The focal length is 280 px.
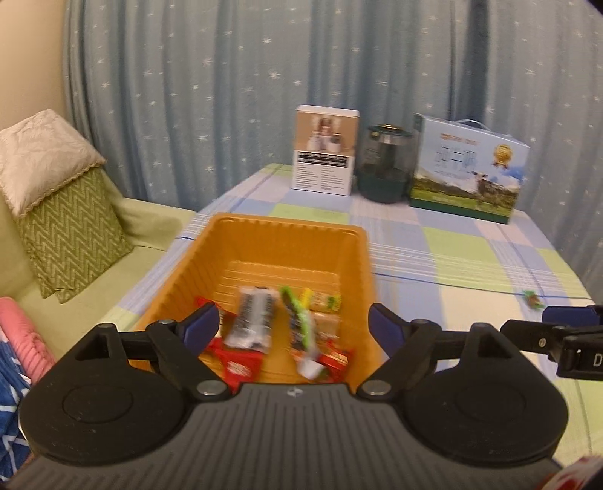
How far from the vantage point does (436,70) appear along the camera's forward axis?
0.541 m

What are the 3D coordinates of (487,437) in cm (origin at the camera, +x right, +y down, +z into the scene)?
(3.9, 4.0, 3.5)

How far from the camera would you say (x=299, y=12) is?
1.951ft

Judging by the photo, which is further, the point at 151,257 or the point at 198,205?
the point at 198,205

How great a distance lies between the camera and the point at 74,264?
2.384ft

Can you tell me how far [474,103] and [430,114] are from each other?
0.181 m

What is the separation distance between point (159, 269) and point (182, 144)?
723 millimetres

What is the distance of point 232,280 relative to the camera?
1.208 feet

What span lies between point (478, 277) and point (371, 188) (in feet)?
0.979

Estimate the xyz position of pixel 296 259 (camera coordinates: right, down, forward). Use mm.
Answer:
(3, 28, 390)

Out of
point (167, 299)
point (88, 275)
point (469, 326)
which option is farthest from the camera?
point (88, 275)

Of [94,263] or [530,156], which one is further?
[94,263]

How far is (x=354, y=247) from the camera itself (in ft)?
1.162

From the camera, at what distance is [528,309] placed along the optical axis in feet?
1.019

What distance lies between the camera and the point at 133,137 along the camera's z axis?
0.958 meters

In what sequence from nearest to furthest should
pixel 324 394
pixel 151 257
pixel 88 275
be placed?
pixel 324 394 → pixel 88 275 → pixel 151 257

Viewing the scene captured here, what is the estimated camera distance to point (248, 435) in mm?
45

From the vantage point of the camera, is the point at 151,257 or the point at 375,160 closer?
the point at 375,160

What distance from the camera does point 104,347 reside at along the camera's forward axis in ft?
0.253

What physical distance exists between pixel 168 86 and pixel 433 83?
2.843 feet

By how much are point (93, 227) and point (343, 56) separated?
95.8 centimetres

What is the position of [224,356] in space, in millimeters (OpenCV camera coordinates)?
(-66, 111, 244)

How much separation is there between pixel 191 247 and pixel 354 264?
0.197 m
